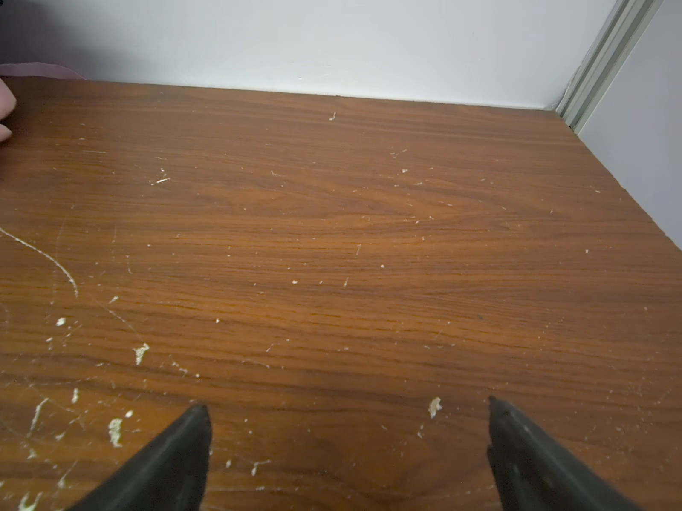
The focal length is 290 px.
Q: Work out how far the surface at (x=8, y=357) is from the camera's viewpoint. [centimetres] Round it.
A: The depth is 17 cm.
Q: I need the actual distance from the surface at (x=87, y=320) to the surface at (x=8, y=357), not the on-screen one. [centimetres] Round it.
A: Roughly 4 cm in a straight line.
Q: What is the depth value of the surface at (x=79, y=480)? [centimetres] Round it.
A: It's roughly 14 cm from the lens.
Q: Which object lies further away from the lens, the surface at (x=203, y=246) or the surface at (x=299, y=375)?
A: the surface at (x=203, y=246)
Q: Find the depth of the surface at (x=87, y=320). [centimetres] Round it.
A: 19 cm or so.
